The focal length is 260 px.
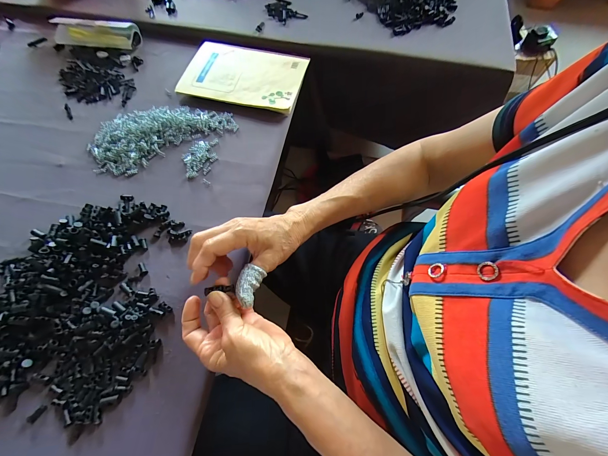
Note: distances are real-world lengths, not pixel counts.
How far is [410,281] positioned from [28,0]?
3.141 feet

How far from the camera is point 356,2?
0.531 meters

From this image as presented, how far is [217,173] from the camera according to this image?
39.0 cm

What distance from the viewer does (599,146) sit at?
0.539 feet

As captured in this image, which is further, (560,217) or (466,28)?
(466,28)

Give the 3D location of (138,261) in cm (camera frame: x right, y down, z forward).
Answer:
(-21.6, 4.4, 33.4)

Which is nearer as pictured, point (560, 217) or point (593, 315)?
point (593, 315)

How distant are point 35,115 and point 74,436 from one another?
0.506 m

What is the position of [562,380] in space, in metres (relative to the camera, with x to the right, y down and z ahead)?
(0.138, 0.082, 0.137)

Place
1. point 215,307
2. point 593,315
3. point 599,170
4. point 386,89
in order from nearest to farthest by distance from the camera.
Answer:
point 593,315
point 599,170
point 215,307
point 386,89

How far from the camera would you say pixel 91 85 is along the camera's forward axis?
0.465 m

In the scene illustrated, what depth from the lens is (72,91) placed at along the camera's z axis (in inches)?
18.30

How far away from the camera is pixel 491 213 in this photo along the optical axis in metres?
0.209

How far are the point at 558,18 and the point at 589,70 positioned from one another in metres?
2.157

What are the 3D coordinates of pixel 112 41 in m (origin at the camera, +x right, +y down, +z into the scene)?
(-0.382, -0.372, 0.510)

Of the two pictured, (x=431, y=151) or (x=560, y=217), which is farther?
(x=431, y=151)

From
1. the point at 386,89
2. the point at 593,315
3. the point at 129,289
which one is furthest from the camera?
the point at 386,89

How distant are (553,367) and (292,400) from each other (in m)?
0.185

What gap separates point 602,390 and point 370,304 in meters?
0.184

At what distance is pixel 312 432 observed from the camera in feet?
0.723

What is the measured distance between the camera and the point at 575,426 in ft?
0.405

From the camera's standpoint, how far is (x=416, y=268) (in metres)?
0.248

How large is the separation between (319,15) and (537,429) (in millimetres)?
670
